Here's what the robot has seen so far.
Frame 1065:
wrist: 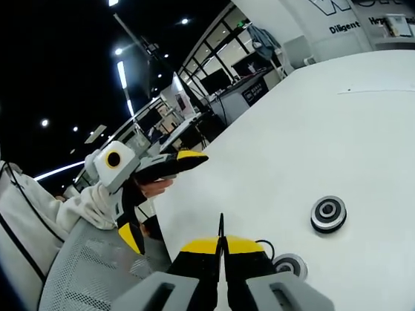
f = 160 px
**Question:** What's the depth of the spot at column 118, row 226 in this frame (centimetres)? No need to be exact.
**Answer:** 16cm

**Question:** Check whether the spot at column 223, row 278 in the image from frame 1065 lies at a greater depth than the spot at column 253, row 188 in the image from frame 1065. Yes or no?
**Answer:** no

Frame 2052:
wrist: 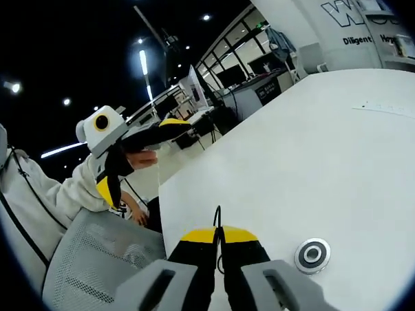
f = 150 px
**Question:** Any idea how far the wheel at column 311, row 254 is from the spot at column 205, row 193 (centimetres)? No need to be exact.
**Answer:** 27cm

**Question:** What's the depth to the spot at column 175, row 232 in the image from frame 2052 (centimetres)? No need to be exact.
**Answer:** 28cm

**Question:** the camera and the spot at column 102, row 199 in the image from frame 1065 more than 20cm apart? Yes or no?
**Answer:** yes

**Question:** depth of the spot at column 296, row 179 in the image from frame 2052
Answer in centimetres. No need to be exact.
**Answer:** 21cm

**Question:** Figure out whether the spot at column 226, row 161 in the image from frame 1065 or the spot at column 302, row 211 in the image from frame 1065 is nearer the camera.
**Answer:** the spot at column 302, row 211 in the image from frame 1065

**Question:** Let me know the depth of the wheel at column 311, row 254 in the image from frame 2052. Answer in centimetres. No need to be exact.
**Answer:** 9cm

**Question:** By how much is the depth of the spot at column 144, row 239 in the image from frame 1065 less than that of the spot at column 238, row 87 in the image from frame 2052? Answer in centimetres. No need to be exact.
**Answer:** 201cm

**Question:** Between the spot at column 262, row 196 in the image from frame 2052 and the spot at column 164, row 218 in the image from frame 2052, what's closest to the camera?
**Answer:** the spot at column 262, row 196 in the image from frame 2052

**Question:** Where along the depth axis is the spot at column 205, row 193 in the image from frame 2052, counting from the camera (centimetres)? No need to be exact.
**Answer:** 34cm

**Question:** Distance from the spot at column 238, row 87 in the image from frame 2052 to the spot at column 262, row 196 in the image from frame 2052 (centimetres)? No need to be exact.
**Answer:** 247cm

